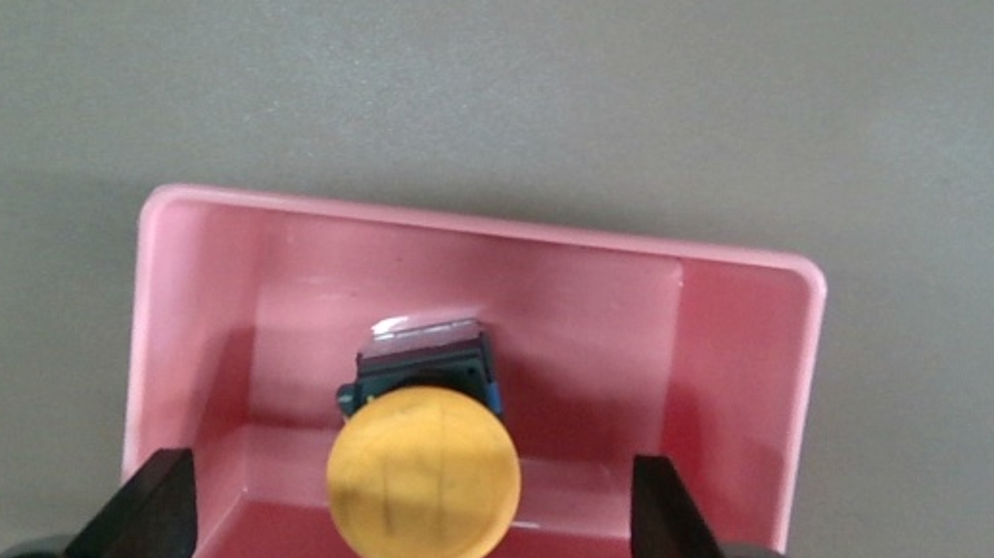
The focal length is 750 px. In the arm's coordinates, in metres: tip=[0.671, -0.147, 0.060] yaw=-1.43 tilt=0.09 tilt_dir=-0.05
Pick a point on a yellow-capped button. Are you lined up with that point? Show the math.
Yellow-capped button: pixel (423, 478)
Where the gripper would land: (420, 472)
Gap right in the picture ~ 0.002 m
Gap up in the picture ~ 0.007 m
Picture right, in the arm's axes = (cos(yaw), sin(yaw)) = (cos(-1.43), sin(-1.43)) = (0.140, -0.990)
Picture up, in the arm's axes = (-sin(yaw), cos(yaw)) = (0.990, 0.140)
Move = gap right * picture right + gap up * picture up = 0.002 * (0.140, -0.990) + 0.007 * (0.990, 0.140) = (0.007, -0.001) m
New position = tip + move = (0.671, -0.147) + (0.007, -0.001) = (0.678, -0.148) m
Distance to move = sqrt(0.007**2 + (-0.001)**2) = 0.007 m
Lined up (within 0.02 m)? 0.007 < 0.02, so yes
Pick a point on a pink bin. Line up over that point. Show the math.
Pink bin: pixel (189, 296)
Where the gripper would land: (420, 472)
Gap right in the picture ~ -0.052 m
Gap up in the picture ~ 0.039 m
Picture right, in the arm's axes = (cos(yaw), sin(yaw)) = (cos(-1.43), sin(-1.43)) = (0.140, -0.990)
Picture up, in the arm's axes = (-sin(yaw), cos(yaw)) = (0.990, 0.140)
Move = gap right * picture right + gap up * picture up = -0.052 * (0.140, -0.990) + 0.039 * (0.990, 0.140) = (0.031, 0.057) m
New position = tip + move = (0.671, -0.147) + (0.031, 0.057) = (0.702, -0.090) m
Distance to move = sqrt(0.031**2 + 0.057**2) = 0.065 m
Lined up before moving (within 0.02 m)? 0.065 >= 0.02, so no
